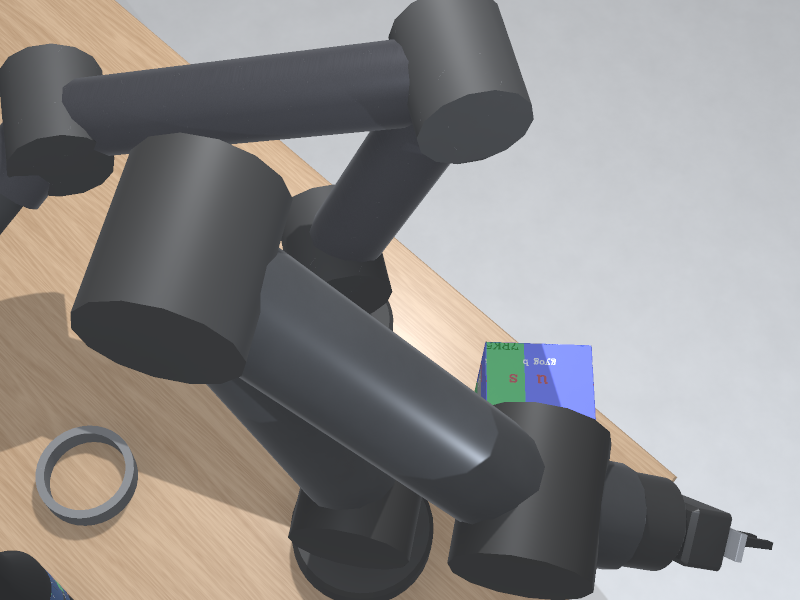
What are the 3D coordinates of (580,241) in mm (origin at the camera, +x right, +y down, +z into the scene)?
(311, -101, 2011)

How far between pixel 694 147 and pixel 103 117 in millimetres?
1410

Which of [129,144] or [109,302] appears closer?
[109,302]

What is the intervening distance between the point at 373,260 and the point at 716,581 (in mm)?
992

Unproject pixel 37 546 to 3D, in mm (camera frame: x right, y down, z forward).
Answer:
(-339, 231, 1093)

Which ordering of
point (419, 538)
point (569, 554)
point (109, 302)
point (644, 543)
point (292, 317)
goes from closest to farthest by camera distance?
point (109, 302), point (292, 317), point (569, 554), point (644, 543), point (419, 538)

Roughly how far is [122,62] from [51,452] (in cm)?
48.7

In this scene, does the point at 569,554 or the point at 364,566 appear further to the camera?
the point at 364,566

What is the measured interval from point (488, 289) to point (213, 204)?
53.05 inches

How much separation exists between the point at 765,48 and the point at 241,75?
1.586 m

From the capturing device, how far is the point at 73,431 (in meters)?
1.121

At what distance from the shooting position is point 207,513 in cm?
111.2

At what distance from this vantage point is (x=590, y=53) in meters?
2.201

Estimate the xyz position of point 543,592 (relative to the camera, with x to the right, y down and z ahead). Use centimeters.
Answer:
(10.1, 20.5, 81.9)

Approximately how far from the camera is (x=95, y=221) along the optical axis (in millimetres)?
1256

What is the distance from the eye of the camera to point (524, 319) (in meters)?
1.939

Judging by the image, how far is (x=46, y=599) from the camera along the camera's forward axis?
0.948 meters

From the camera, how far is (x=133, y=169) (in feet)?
2.169

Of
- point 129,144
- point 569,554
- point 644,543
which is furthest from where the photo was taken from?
point 129,144

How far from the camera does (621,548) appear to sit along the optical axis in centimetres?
81.2

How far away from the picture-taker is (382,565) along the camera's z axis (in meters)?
0.973

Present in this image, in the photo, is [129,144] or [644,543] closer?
[644,543]

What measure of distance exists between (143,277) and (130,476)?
53.3cm
